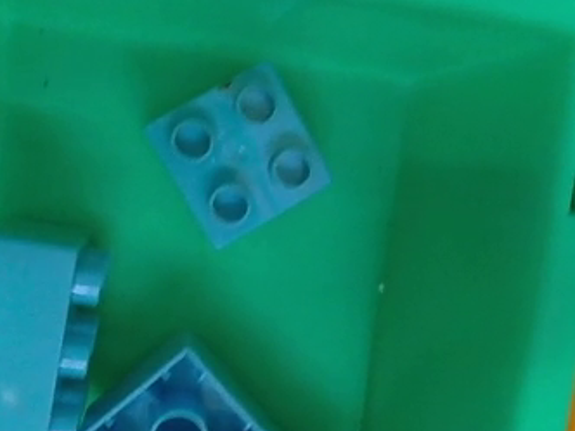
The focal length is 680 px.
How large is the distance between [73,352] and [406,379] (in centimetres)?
7.4

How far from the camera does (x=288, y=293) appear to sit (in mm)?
178

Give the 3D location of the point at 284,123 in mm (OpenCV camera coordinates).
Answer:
(0, -21, 155)

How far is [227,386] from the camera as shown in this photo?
156 mm

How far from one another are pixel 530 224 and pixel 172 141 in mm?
78

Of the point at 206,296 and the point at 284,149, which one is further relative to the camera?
the point at 206,296

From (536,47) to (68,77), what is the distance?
4.17 inches

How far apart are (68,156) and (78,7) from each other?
3.9 cm

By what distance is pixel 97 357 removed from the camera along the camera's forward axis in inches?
6.76

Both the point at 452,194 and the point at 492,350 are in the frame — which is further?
the point at 452,194

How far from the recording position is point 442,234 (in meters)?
0.147

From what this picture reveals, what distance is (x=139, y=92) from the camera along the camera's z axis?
167mm

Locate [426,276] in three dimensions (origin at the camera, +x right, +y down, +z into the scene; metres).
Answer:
(0.032, 0.014, 0.153)

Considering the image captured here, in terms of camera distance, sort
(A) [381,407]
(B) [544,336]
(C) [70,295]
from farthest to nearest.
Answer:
(A) [381,407], (C) [70,295], (B) [544,336]

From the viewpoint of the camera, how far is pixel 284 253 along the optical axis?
0.177 metres

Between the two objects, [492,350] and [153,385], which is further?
[153,385]

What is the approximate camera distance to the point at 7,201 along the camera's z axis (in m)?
0.164

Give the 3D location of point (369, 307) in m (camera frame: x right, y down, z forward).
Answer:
(0.022, 0.025, 0.182)

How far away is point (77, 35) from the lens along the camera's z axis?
16.2cm

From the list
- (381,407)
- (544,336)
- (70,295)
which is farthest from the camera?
(381,407)

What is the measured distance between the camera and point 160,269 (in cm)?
17.2

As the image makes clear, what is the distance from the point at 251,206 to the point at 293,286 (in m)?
0.033

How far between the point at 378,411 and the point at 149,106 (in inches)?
3.76
